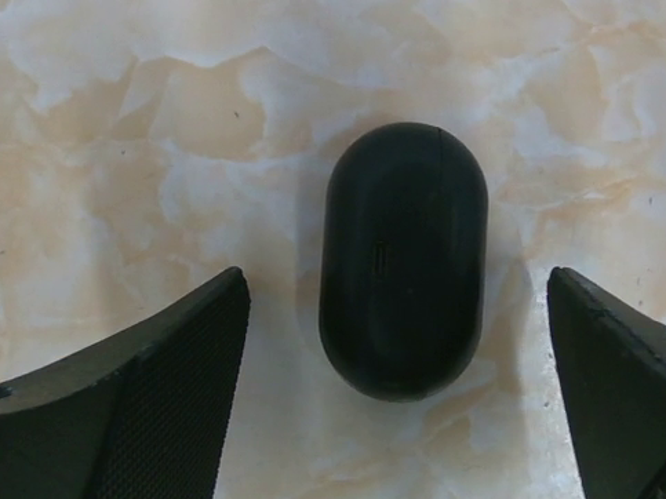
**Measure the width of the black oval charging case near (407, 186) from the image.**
around 3.8 centimetres

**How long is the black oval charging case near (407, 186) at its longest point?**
around 6.5 centimetres

